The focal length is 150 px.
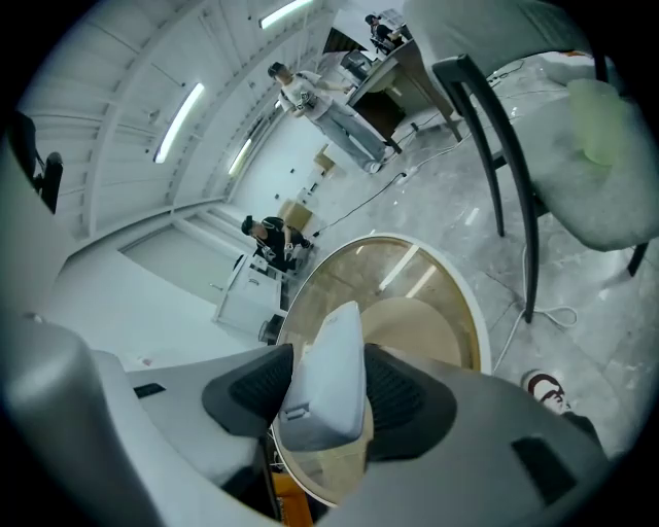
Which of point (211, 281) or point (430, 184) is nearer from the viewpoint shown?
point (430, 184)

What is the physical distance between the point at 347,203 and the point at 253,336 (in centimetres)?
207.0

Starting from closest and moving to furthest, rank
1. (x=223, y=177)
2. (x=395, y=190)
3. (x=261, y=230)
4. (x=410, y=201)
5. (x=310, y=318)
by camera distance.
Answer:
(x=310, y=318) < (x=410, y=201) < (x=395, y=190) < (x=261, y=230) < (x=223, y=177)

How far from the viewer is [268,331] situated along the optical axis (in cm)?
155.2

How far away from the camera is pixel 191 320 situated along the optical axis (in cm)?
130.5

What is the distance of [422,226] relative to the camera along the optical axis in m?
0.80

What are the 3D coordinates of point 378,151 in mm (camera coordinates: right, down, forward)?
(574, -1357, 1490)

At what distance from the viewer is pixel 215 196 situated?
4198 mm

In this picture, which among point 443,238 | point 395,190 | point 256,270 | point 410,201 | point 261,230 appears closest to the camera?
point 443,238

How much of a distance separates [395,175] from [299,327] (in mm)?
1523

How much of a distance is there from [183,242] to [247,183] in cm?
346.4

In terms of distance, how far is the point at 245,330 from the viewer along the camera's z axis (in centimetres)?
168.1

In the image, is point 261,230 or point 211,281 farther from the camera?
point 211,281

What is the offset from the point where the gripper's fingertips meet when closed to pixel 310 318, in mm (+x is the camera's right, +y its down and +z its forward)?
(-61, 131, 469)

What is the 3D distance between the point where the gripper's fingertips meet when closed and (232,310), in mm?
1796

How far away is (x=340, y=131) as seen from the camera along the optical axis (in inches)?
54.26

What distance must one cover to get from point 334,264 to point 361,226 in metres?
0.97

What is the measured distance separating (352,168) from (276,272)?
7.722 feet

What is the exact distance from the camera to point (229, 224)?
372.9cm

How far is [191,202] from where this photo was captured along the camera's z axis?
2975mm

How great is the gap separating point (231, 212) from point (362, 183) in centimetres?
442.6

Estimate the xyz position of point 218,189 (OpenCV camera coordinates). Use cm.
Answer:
(-359.4, -264.0, 417.5)

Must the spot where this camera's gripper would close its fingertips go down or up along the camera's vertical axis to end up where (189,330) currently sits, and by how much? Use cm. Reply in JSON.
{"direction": "down", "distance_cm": 56.7}

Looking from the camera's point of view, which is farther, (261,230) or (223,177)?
(223,177)

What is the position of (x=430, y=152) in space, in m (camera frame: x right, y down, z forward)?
(0.847, -0.970, 0.969)

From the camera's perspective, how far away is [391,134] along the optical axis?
4.128 feet

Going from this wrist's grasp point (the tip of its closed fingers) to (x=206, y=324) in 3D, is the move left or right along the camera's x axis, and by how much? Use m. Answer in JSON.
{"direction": "left", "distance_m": 1.332}
